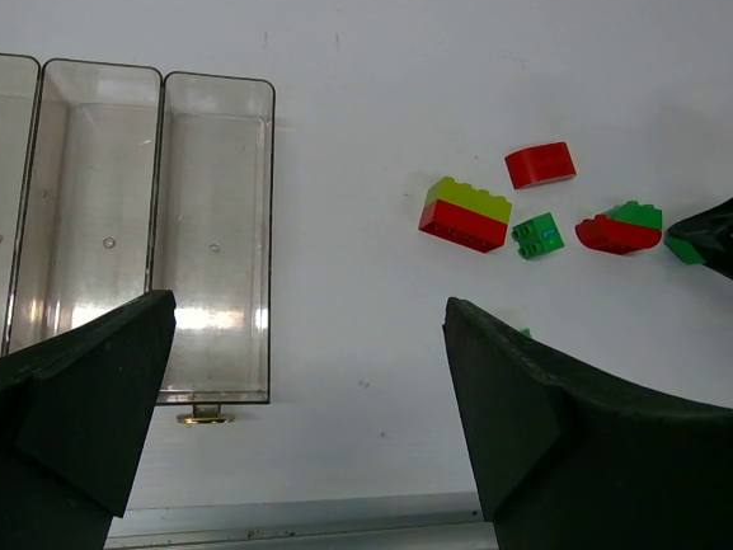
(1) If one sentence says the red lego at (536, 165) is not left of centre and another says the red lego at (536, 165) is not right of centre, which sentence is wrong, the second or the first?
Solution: the second
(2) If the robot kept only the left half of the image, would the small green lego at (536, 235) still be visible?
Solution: no
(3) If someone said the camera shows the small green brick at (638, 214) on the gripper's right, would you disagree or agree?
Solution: agree
